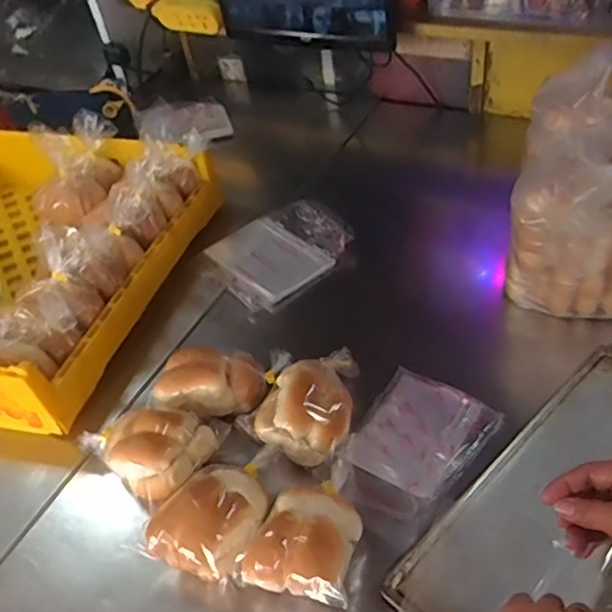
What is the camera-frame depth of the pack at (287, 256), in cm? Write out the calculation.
Edges: (229, 290), (338, 215)
Actual size across the view ≈ 22.4 cm
Size in the image = √((338 − 229)² + (290 − 215)²) = 132 px
Focal length ≈ 590 px
Depth = focal length × actual size ÷ size in the image = 590 × 22.4 ÷ 132 = 100.1 cm
